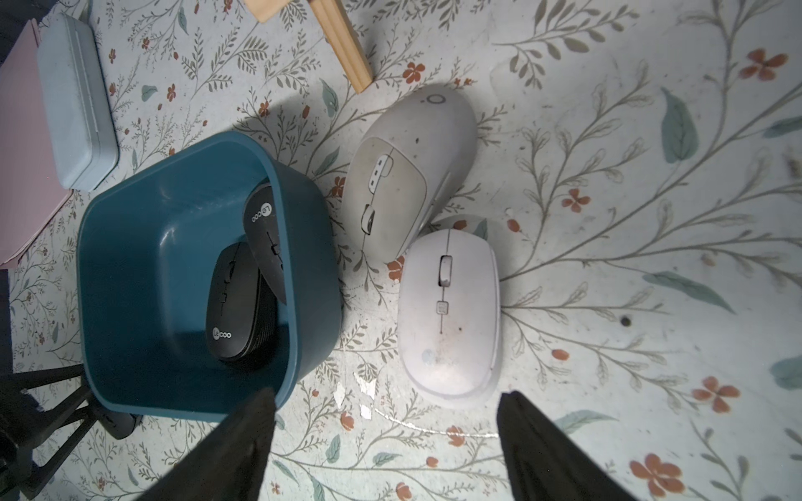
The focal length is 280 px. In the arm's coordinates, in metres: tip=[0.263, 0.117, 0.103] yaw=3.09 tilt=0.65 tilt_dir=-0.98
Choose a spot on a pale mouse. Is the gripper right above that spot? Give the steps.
Pale mouse: pixel (450, 312)
Going straight down, the gripper lands at: (438, 350)
Error right in the picture ≈ 0.006 m
Error up in the picture ≈ 0.019 m
Picture right, in the arm's axes = (cos(yaw), sin(yaw)) = (cos(3.09), sin(3.09)) = (-0.999, 0.052)
Picture up, in the arm's axes = (-sin(yaw), cos(yaw)) = (-0.052, -0.999)
Move = error right * picture right + error up * picture up = 0.006 * (-0.999, 0.052) + 0.019 * (-0.052, -0.999) = (-0.007, -0.019) m
Goal = tip + move = (0.263, 0.117) + (-0.007, -0.019) = (0.256, 0.098) m
Distance to move = sqrt((-0.007)^2 + (-0.019)^2) = 0.02025 m
Lined up (within 0.02 m)? 0.02025 >= 0.02, so no
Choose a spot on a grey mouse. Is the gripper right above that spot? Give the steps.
Grey mouse: pixel (408, 174)
Going straight down, the gripper lands at: (438, 350)
Error right in the picture ≈ -0.015 m
Error up in the picture ≈ 0.088 m
Picture right, in the arm's axes = (cos(yaw), sin(yaw)) = (cos(3.09), sin(3.09)) = (-0.999, 0.052)
Picture up, in the arm's axes = (-sin(yaw), cos(yaw)) = (-0.052, -0.999)
Move = error right * picture right + error up * picture up = -0.015 * (-0.999, 0.052) + 0.088 * (-0.052, -0.999) = (0.010, -0.089) m
Goal = tip + move = (0.263, 0.117) + (0.010, -0.089) = (0.273, 0.028) m
Distance to move = sqrt(0.010^2 + (-0.089)^2) = 0.090 m
Lined up (within 0.02 m)? 0.090 >= 0.02, so no
